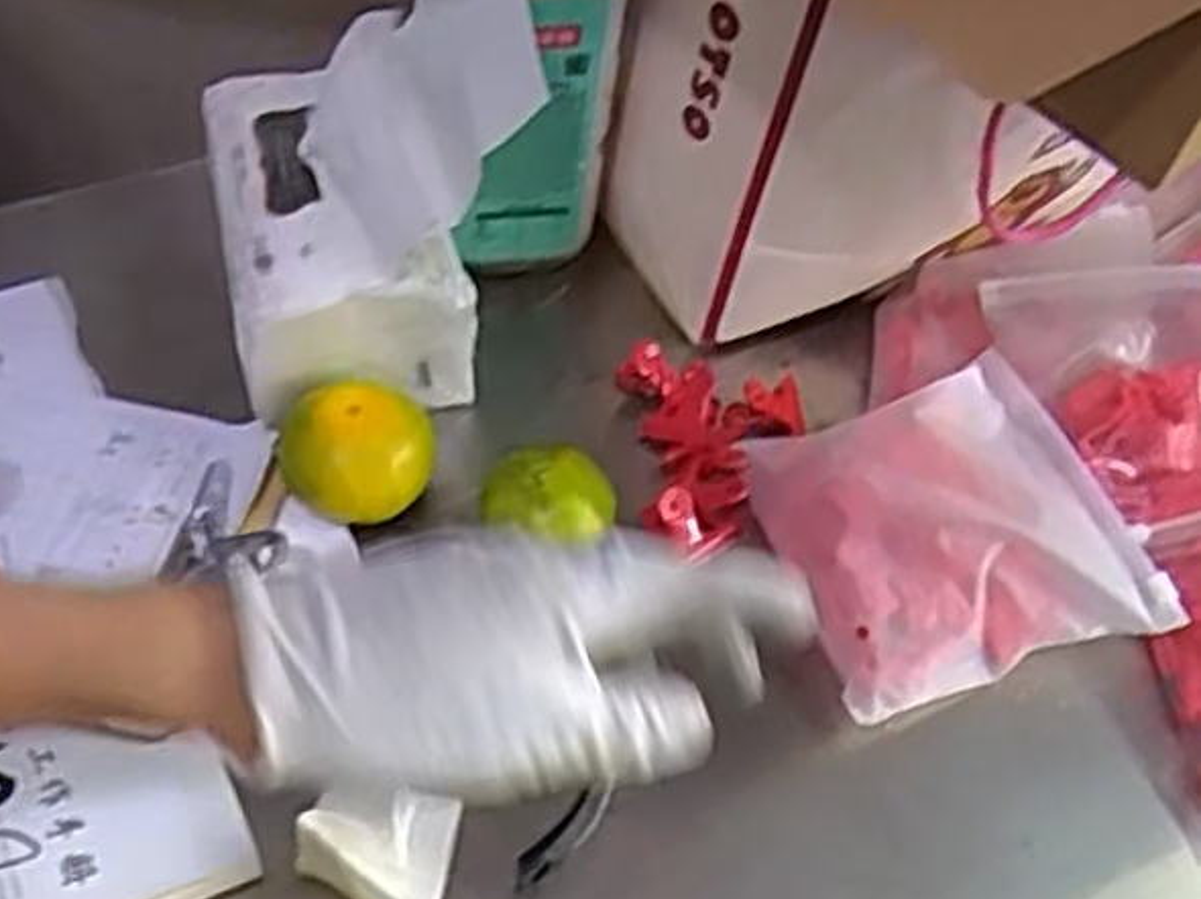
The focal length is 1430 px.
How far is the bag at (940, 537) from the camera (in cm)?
59.7
